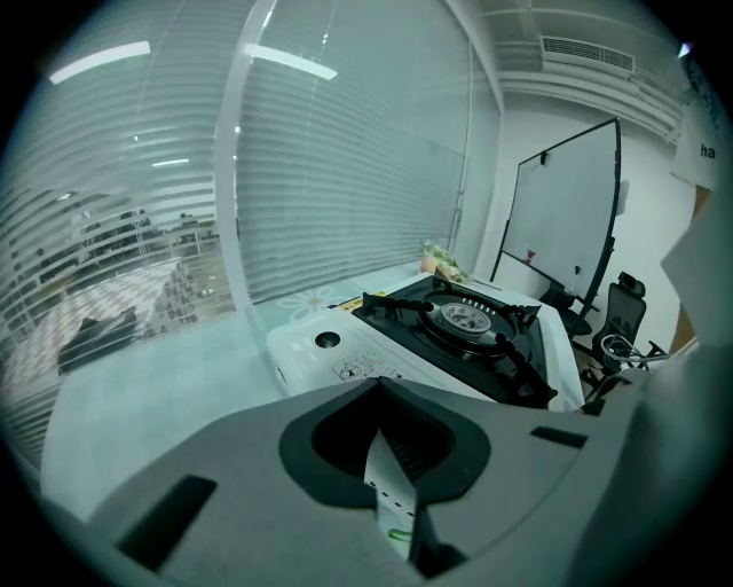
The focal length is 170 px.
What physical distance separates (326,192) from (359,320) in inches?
13.85

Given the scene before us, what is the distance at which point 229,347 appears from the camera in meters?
0.220

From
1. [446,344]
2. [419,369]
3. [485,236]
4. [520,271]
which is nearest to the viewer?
[419,369]

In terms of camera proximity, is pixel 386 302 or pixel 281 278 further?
pixel 281 278

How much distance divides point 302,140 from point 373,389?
0.455m

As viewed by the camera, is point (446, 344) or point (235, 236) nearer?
point (446, 344)

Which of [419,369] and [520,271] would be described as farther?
[520,271]

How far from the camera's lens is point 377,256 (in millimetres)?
594

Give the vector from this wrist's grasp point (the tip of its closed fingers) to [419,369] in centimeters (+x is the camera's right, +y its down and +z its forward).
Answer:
(3.1, 1.0, 2.2)

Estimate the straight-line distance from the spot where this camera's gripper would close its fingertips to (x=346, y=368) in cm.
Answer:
3.3

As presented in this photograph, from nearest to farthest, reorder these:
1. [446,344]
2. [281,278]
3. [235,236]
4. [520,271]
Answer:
[446,344], [235,236], [281,278], [520,271]

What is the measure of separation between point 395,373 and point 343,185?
1.469 ft

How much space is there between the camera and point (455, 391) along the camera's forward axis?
113mm

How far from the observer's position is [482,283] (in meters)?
0.556

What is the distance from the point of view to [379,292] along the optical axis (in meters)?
0.257

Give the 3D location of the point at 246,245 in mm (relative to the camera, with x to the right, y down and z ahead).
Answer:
(-258, -96, 304)

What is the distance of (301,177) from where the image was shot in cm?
32.5

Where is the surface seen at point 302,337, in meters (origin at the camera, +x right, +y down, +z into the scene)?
(-0.065, 0.042, 0.153)

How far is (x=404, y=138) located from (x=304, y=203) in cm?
42.4

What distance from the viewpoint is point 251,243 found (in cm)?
30.9

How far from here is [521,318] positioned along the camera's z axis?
0.698ft

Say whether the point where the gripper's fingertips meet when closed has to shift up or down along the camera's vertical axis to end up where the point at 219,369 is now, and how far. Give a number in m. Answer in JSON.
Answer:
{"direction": "down", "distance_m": 0.054}

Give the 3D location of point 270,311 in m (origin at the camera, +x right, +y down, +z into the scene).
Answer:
(-0.206, 0.038, 0.322)

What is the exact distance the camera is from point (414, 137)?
19.00 inches

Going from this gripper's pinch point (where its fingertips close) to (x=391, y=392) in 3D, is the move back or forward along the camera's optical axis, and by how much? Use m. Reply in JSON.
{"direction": "back", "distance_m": 0.020}

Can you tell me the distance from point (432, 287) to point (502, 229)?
6.222ft

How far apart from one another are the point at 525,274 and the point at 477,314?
1.874 m
